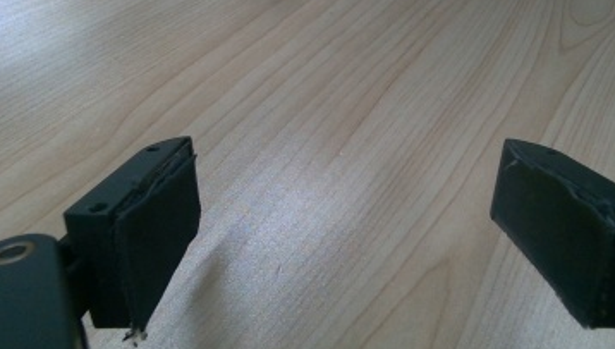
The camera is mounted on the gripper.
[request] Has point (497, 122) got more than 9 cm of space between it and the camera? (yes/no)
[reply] yes
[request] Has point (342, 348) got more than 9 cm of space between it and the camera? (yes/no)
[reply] yes
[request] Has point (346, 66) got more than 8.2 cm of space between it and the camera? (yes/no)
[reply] yes
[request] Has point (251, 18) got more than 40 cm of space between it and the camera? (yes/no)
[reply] no
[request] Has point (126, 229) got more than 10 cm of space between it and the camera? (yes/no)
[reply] no
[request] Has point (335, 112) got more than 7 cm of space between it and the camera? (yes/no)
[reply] yes
